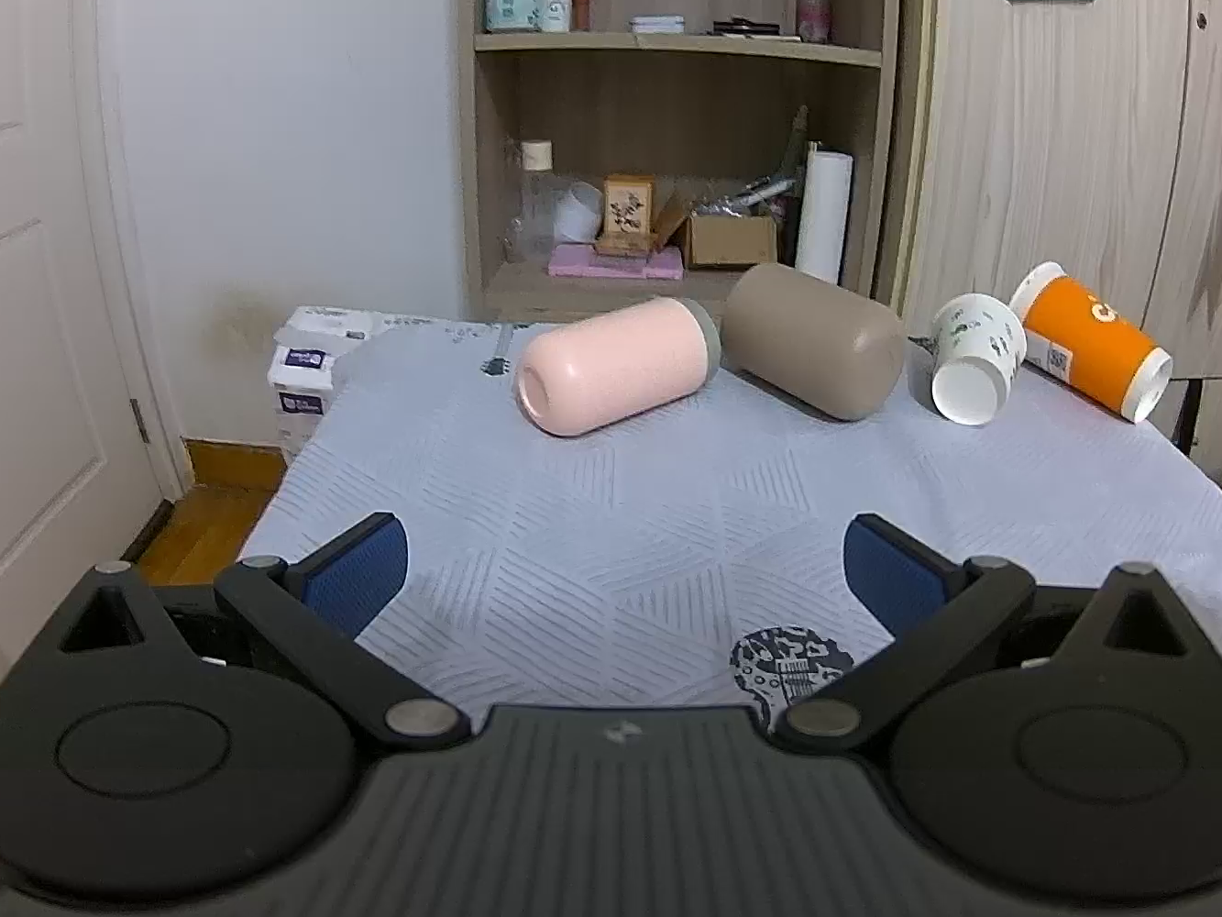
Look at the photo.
(1) Moving a pointer leftward across the image, is the tan bottle at [831, 346] reached after the pink bottle at [587, 375]?
A. yes B. no
Solution: B
(2) In a horizontally flipped copy of this image, which side of the pink bottle at [587, 375] would the tan bottle at [831, 346] be on, left or right?
A. right B. left
Solution: B
(3) Would the white paper cup at [978, 334] survive a crop that discards the right half of the image?
A. no B. yes
Solution: A
